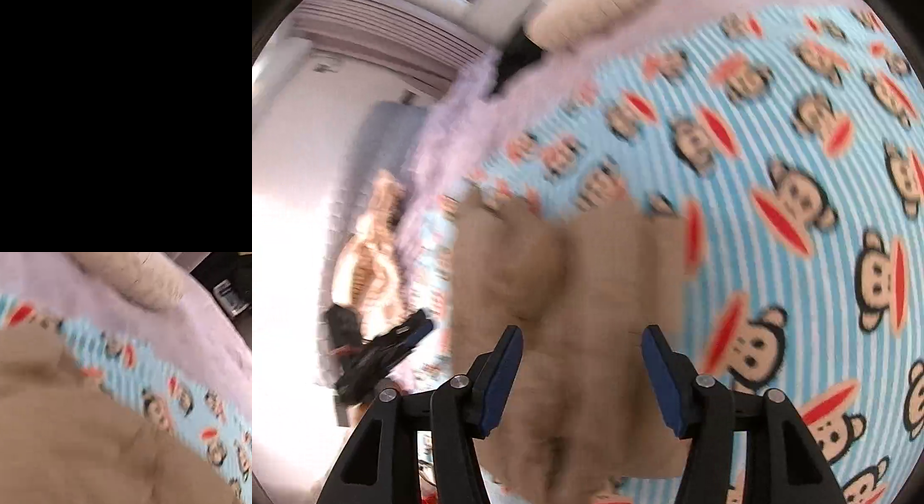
(1) how far behind point (225,425), depth-wise, is point (215,282) in millimeters? Answer in JSON.
Solution: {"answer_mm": 1221}
(2) What's the distance from my viewpoint to the cream fluffy pillow located at (123,257) in millimeters? Answer in JSON.
Solution: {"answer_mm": 600}
(3) For point (181,475) and point (216,389), whose distance to the camera is larger? Answer in JSON.
Solution: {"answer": "point (216,389)"}
